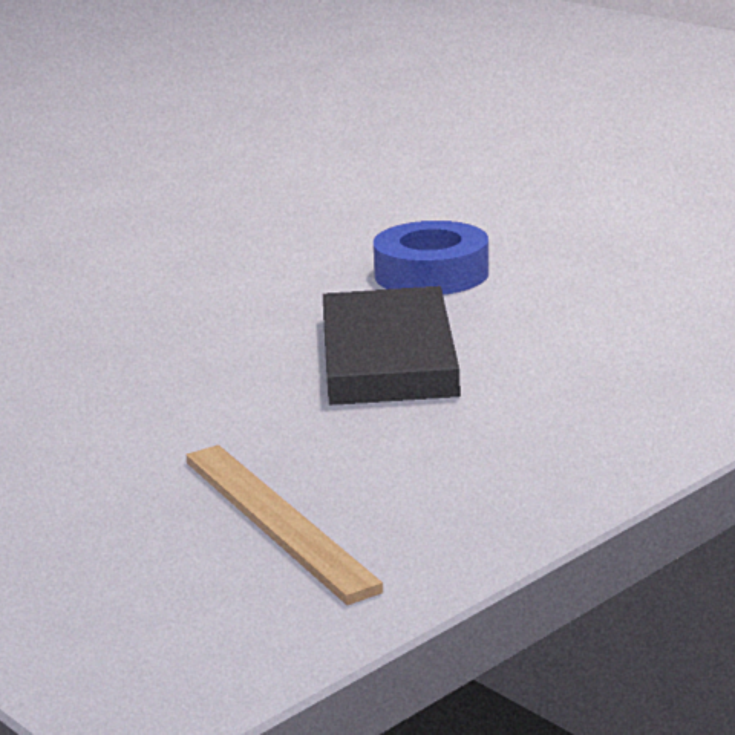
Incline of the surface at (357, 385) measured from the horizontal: 90 deg
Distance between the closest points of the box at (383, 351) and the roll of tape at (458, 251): 2.3 centimeters
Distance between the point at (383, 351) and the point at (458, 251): 11.7 centimeters
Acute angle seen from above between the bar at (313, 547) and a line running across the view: 60 deg
